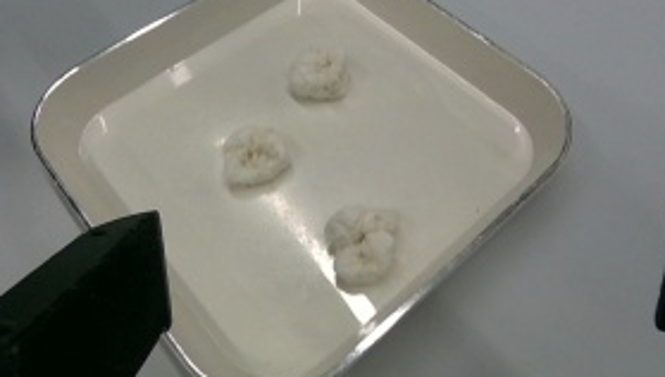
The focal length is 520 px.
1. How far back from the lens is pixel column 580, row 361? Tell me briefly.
5.8 inches or so.
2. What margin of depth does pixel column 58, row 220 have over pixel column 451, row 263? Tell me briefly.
Roughly 1.6 inches.
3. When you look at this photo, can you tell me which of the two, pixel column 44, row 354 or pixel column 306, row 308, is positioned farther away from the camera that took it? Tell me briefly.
The farther one is pixel column 306, row 308.
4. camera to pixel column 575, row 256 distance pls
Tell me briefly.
Pixel column 575, row 256 sits about 6.5 inches away.
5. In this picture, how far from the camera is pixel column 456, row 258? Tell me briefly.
Its depth is about 5.8 inches.
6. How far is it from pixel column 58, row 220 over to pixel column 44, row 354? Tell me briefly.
approx 5.5 inches
